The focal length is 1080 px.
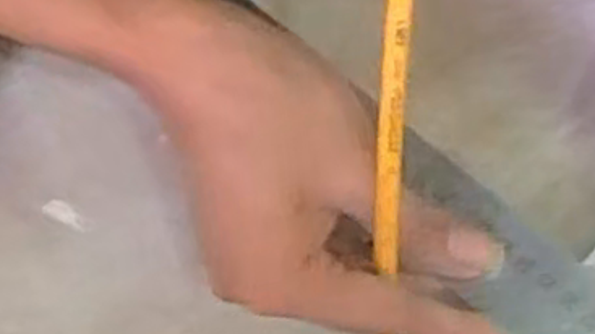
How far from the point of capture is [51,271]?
1.429 feet

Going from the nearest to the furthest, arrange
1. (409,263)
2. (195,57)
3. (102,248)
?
(195,57) < (409,263) < (102,248)

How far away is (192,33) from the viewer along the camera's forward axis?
1.119 ft

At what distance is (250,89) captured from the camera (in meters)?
0.342

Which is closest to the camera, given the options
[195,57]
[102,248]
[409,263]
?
[195,57]

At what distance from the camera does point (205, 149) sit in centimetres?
34.9

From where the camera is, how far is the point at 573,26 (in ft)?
1.514

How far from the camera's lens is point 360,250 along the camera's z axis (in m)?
0.370

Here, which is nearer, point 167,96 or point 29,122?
point 167,96

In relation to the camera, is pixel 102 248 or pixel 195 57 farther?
pixel 102 248

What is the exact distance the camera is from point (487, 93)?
0.463 metres

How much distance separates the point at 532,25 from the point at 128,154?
0.182 meters

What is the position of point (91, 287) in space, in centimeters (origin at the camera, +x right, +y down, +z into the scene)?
(-8.2, 4.8, 43.1)

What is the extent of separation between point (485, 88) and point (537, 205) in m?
0.063

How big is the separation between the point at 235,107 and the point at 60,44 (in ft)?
0.204

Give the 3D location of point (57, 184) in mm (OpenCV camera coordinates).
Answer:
(-99, 7, 448)

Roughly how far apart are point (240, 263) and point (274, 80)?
0.061m

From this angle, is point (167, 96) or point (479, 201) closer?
point (167, 96)

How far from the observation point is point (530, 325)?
0.380 meters

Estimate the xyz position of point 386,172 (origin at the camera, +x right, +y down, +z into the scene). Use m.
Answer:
(0.029, 0.002, 0.350)

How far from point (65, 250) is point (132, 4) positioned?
137 mm

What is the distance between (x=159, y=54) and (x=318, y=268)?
8.7 centimetres

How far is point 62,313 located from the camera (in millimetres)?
429
